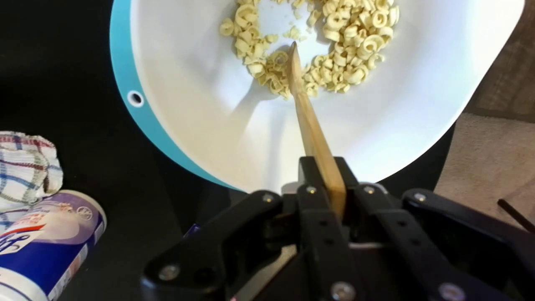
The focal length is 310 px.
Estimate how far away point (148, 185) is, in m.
0.490
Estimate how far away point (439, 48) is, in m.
0.284
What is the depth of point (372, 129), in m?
0.319
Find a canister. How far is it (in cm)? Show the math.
Pixel: (46, 246)
Edges: (11, 225), (76, 271)
Apparent size = √((76 - 11)² + (271 - 225)²) = 80 px
Actual size ≈ 10.3 cm
Depth = focal length × actual size / apparent size = 310 × 10.3 / 80 = 39.9 cm
